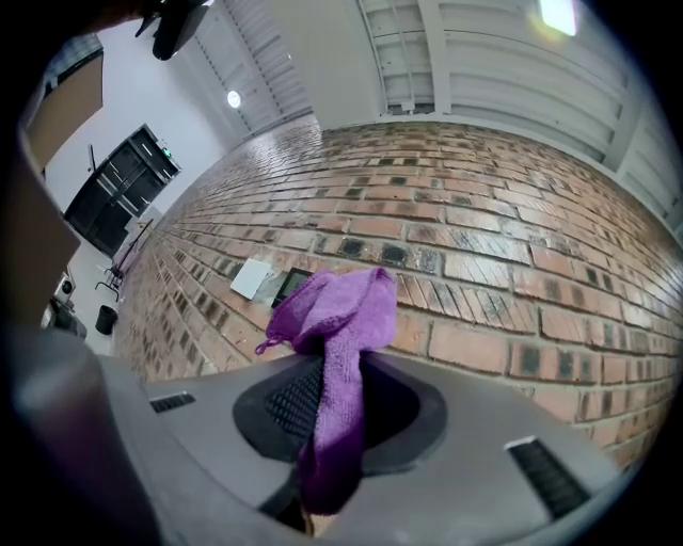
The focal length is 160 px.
**I want to know how far the panel seen at 290,286 is from the camera. I need it in meters. Roughly is fine. Reply in plain English.**
The distance between the camera and the panel seen at 290,286 comes out to 0.29 m.

**I want to know how far the point at 381,164 is from the camera. I need it in meters. Roughly is fine. Reply in plain English.**
The distance between the camera and the point at 381,164 comes out to 0.45 m.

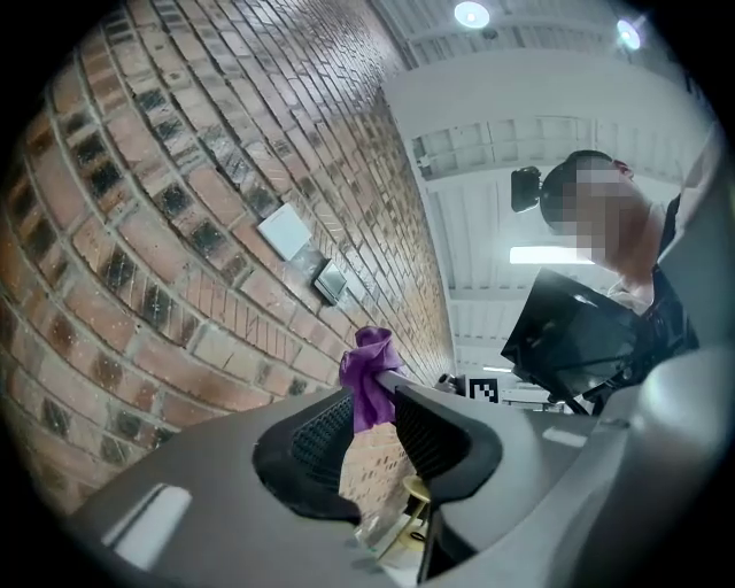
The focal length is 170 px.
**I want to know how far the cloth seen at 370,373 is from the camera. I need it in meters. Roughly is fine. Reply in plain English.**
The distance between the camera and the cloth seen at 370,373 comes out to 0.24 m.

**I want to know how far the point at 461,286 is from the camera. I need it in meters. Roughly is fine. Reply in plain English.**
The distance between the camera and the point at 461,286 comes out to 2.20 m.

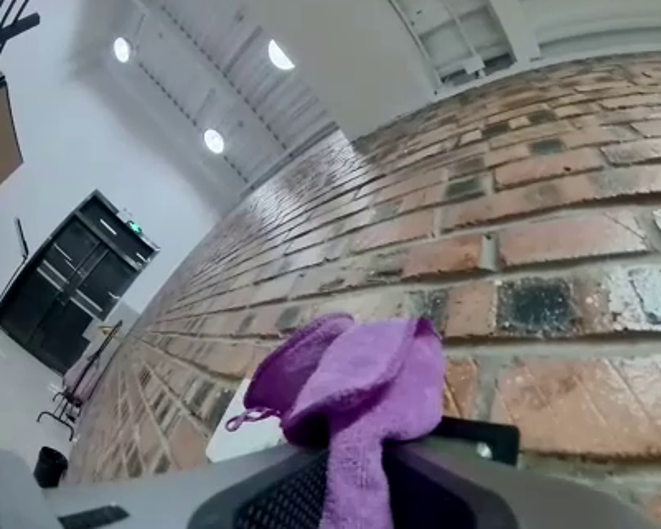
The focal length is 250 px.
**I want to know how far the control panel seen at 478,437 is from the camera. I need it in meters. Roughly is fine. Reply in plain English.**
The distance between the camera and the control panel seen at 478,437 comes out to 0.08 m.

**I want to know how far the point at 501,129 is from the camera. I need it in meters. Roughly is fine. Reply in plain English.**
The distance between the camera and the point at 501,129 comes out to 0.33 m.

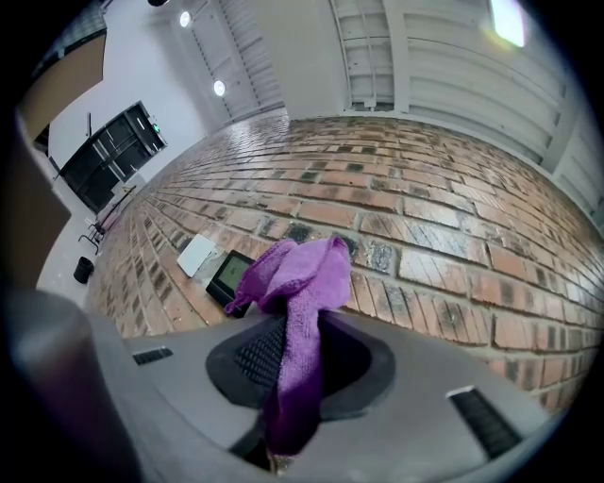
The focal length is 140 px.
**I want to know how far the panel seen at 230,274 is from the camera. I need it in meters. Roughly is fine. Reply in plain English.**
The distance between the camera and the panel seen at 230,274 comes out to 0.22 m.

**I want to know how far the cloth seen at 303,292 is from the camera. I need it in meters. Roughly is fine. Reply in plain English.**
The distance between the camera and the cloth seen at 303,292 comes out to 0.09 m.

